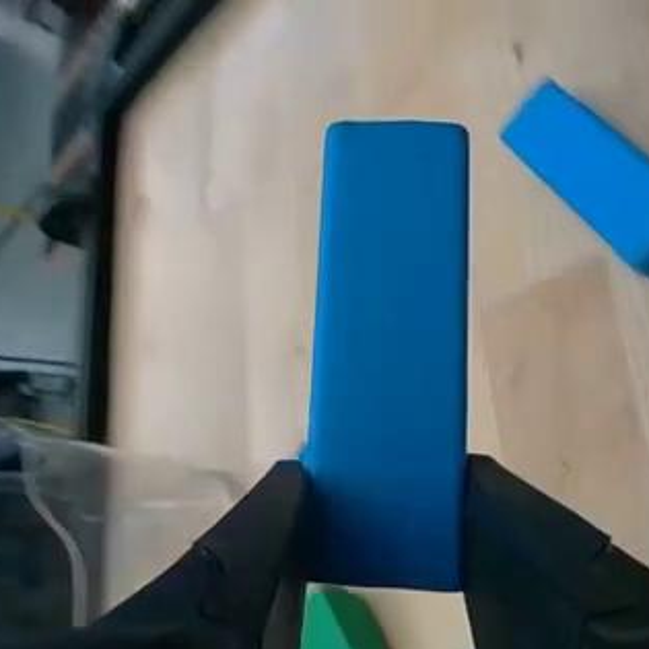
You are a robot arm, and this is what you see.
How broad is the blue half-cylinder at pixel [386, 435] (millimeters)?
Roughly 23 mm.

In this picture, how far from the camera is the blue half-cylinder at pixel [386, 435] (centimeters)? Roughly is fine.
That's 10 cm.

